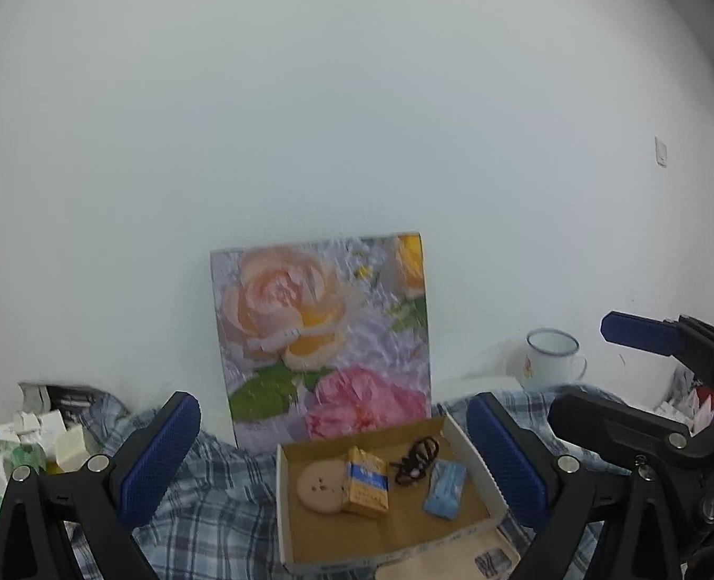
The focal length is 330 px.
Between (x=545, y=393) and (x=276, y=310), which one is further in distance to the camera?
(x=545, y=393)

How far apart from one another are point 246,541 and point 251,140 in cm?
51.9

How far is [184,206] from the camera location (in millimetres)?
411

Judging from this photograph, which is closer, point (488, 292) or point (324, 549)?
point (324, 549)

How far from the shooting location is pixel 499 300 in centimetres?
57.6

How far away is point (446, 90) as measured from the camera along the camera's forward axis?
0.454 m

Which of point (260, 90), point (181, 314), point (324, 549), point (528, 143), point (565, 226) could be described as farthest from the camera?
point (565, 226)

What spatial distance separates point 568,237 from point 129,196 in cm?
81.8

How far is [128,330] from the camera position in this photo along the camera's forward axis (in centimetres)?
43.2

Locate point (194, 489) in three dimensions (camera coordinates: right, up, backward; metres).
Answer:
(-0.210, -0.261, -0.325)

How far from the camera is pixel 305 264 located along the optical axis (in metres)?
0.434

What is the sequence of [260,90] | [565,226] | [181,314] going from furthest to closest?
[565,226] → [181,314] → [260,90]

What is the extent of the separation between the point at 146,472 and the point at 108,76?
0.581 m

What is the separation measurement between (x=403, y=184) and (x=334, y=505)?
45.6 centimetres

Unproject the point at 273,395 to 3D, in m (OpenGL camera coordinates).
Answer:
(-0.116, -0.149, -0.426)

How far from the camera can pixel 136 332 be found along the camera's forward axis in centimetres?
43.6

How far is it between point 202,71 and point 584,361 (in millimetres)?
811

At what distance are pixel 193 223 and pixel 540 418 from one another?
61.8 cm

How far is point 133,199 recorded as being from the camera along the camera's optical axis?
387 mm

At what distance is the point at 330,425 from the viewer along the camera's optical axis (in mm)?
437

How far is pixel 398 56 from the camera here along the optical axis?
0.423 metres

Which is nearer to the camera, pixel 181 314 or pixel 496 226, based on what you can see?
pixel 181 314

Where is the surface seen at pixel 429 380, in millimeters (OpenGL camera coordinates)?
(108, -133, -457)
